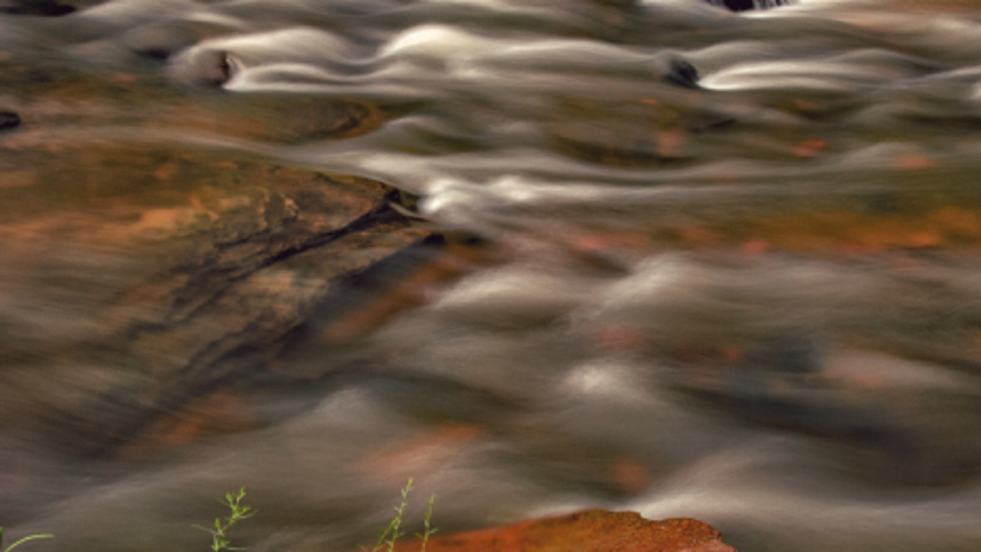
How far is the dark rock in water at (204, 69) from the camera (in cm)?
593.8
